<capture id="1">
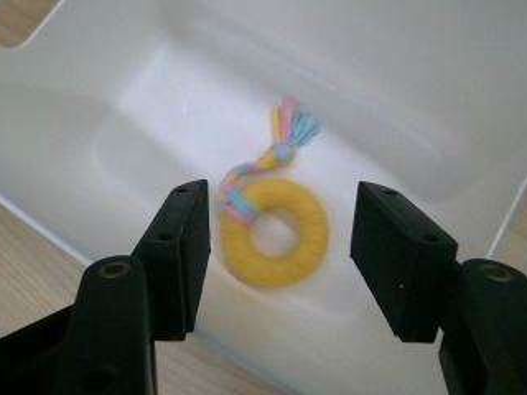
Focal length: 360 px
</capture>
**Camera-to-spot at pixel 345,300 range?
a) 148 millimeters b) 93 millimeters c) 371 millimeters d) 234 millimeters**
d

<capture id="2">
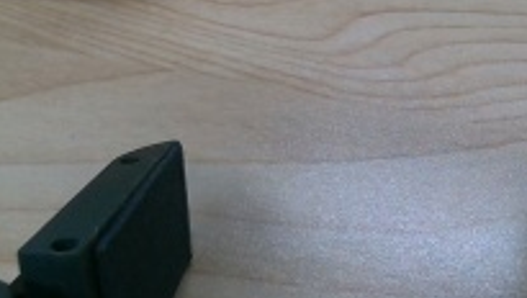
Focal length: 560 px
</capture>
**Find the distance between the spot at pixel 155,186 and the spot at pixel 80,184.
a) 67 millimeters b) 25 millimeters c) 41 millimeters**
c

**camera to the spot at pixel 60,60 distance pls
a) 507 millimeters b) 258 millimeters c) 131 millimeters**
c

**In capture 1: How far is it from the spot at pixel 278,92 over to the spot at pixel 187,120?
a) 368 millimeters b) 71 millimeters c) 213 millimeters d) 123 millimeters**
b

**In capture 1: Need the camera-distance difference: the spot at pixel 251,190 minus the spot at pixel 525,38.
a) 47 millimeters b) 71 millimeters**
b

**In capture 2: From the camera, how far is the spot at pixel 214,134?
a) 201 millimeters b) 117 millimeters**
b

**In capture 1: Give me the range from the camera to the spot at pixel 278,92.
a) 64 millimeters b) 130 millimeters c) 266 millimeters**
c

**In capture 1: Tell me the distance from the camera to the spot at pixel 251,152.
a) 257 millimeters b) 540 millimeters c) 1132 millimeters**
a

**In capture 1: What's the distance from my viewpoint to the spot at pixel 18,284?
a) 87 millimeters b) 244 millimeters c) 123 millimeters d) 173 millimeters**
b

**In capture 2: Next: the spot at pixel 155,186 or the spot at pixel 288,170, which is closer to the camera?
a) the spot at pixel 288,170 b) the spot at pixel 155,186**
b

